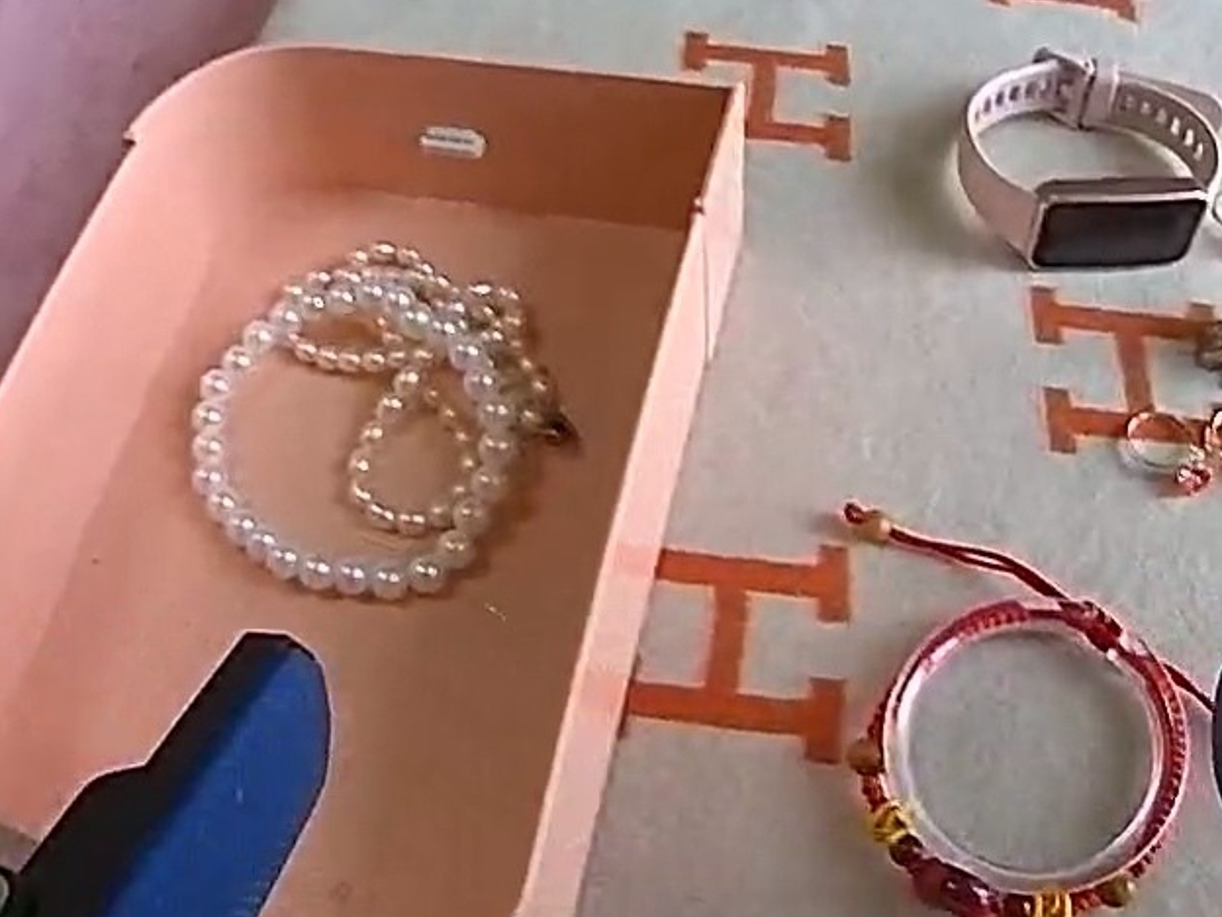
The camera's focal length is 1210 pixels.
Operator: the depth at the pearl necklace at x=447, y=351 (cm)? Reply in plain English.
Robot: 24.4 centimeters, roughly.
